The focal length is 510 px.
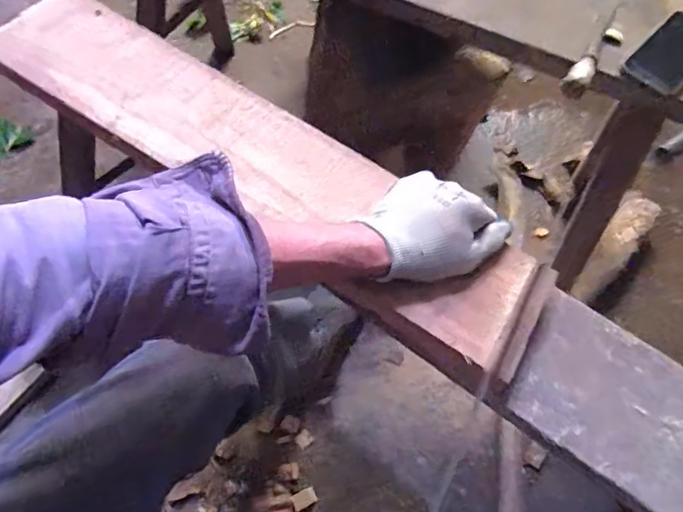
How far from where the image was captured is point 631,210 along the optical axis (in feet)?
3.524

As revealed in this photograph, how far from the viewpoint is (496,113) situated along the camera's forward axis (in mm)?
1279

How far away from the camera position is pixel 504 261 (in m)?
0.469

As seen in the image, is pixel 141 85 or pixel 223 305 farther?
pixel 141 85

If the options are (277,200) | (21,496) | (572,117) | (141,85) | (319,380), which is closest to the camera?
(21,496)

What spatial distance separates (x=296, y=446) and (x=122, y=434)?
1.569ft

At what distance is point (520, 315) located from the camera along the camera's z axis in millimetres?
439

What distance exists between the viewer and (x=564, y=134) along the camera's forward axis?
1241 mm

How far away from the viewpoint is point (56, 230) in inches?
10.95

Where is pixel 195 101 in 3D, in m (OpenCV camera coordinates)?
(-0.157, -0.167, 0.538)

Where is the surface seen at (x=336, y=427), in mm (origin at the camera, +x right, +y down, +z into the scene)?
(-9, 289, 875)

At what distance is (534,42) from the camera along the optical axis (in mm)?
692

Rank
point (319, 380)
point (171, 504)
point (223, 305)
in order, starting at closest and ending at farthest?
1. point (223, 305)
2. point (171, 504)
3. point (319, 380)

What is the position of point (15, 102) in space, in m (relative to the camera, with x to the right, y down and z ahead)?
(-0.794, -0.375, 1.210)

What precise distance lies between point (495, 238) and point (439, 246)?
7.2 cm

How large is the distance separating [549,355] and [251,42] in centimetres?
117.2

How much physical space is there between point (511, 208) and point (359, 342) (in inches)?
18.46

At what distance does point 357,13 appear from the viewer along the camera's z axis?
79.5 centimetres

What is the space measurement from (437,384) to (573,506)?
273 mm

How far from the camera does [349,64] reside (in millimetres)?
884

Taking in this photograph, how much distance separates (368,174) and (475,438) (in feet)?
1.887

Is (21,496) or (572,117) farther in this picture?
(572,117)

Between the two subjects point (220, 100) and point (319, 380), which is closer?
point (220, 100)
